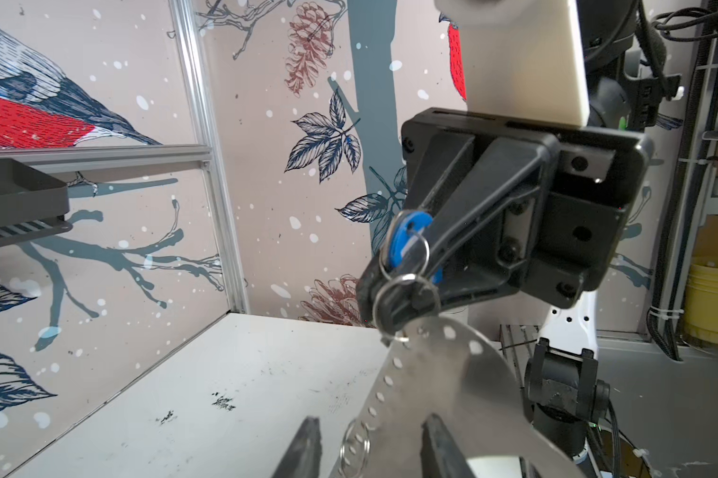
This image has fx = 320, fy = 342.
**How far must the end effector travel sideways and vertically to aim directly at the blue-tagged key at pixel [403, 243]? Give it in m.**
Right 0.013 m, up 0.038 m

**how much further does the gripper need to advance to be level with the blue-tagged key at pixel [403, 243]
Give it in m.**
Approx. 0.038 m

